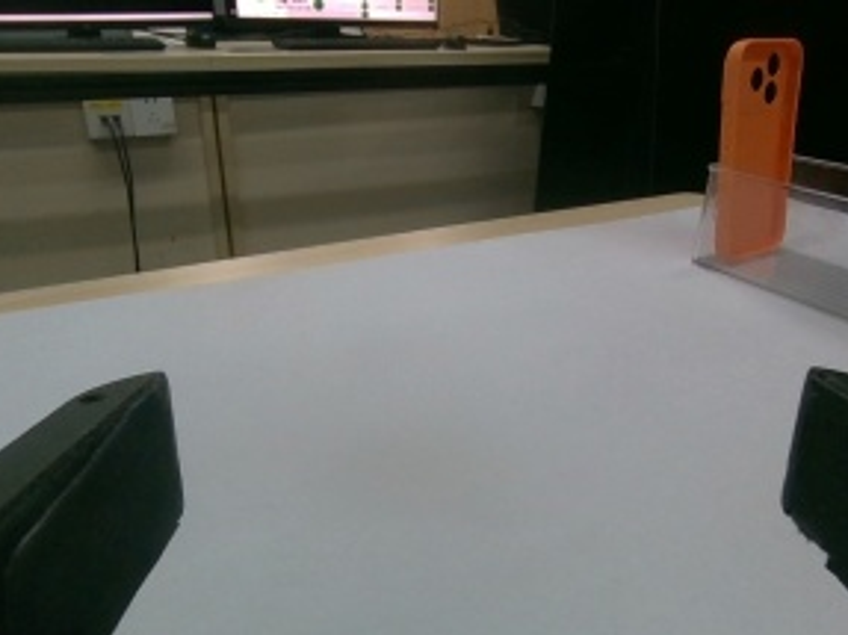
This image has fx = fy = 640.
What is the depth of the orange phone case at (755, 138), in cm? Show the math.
Actual size ≈ 15.1 cm
Opposite edges: (743, 257), (766, 40)
Size in the image = √((766 - 743)² + (257 - 40)²) = 218 px
Depth = focal length × actual size / size in the image = 640 × 15.1 / 218 = 44.3 cm
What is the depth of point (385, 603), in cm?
20.4
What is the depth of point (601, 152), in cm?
151.4
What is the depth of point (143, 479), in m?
0.08
